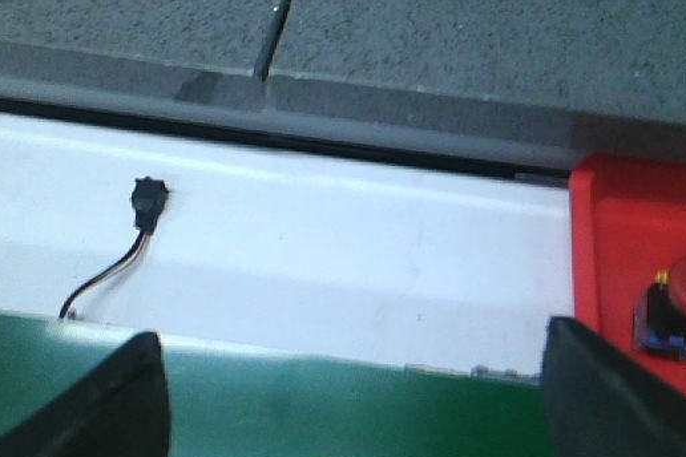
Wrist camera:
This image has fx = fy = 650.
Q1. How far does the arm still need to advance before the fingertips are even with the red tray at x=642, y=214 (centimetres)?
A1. Approx. 32.5 centimetres.

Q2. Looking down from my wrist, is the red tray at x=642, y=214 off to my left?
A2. No

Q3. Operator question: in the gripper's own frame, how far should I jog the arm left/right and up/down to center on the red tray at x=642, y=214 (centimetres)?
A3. Right: 19.8 centimetres, down: 10.1 centimetres.

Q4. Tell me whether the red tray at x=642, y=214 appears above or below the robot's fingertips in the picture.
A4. Above.

